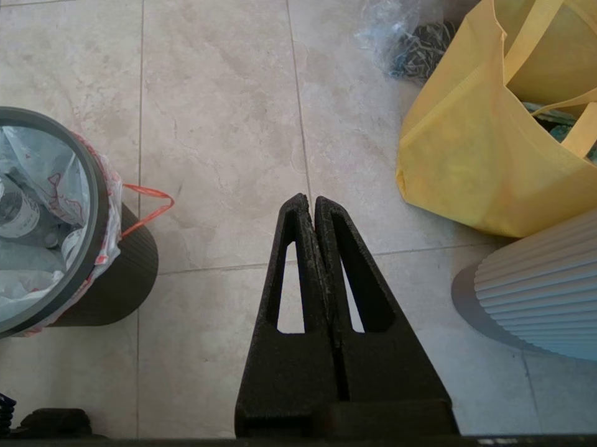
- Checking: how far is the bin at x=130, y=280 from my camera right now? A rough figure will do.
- ~0.56 m.
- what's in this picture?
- a black gripper points out over a pale tiled floor, with a lined bin holding clear plastic rubbish on the left and a yellow bag and a ribbed grey container on the right.
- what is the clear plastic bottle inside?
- it's in the lined bin on the left.
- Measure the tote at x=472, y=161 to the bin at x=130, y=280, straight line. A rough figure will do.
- ~0.50 m.
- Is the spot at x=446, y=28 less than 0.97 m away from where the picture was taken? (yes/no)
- Yes.
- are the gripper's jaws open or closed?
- they're closed, or very nearly, with the tips almost touching.
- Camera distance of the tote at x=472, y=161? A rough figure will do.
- ~0.56 m.
